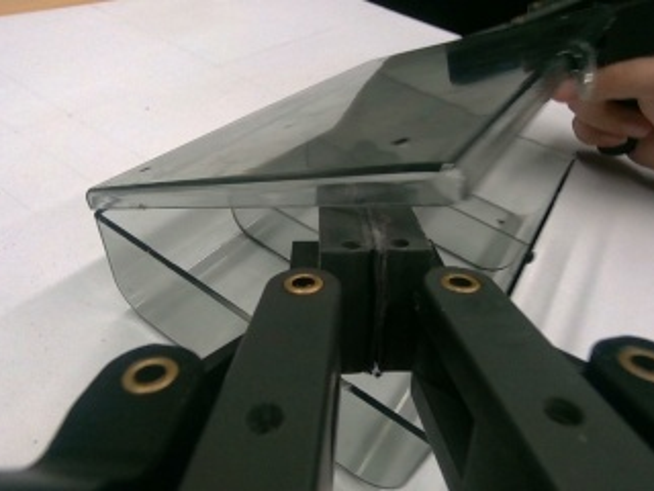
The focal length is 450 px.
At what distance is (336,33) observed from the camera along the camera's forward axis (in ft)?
1.455

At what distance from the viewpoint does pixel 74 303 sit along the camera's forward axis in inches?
6.63

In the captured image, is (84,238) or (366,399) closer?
(366,399)

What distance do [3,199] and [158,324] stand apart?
0.105 meters

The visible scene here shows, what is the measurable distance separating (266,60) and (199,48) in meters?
0.055

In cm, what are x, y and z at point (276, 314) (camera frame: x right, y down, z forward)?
(-0.8, 1.1, 7.0)

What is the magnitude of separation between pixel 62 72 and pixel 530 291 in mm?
318

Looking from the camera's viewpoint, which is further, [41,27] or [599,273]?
[41,27]

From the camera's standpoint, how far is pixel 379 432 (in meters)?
0.118

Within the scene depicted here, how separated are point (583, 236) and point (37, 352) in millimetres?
273

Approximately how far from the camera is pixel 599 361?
6.0 centimetres

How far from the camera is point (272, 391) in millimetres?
55

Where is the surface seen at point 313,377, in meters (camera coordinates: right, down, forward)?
(-0.002, 0.017, 0.057)

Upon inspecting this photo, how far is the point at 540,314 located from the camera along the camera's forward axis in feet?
0.671

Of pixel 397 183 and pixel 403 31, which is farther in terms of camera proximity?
pixel 403 31

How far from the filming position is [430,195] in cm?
8.1

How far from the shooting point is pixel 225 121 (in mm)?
282
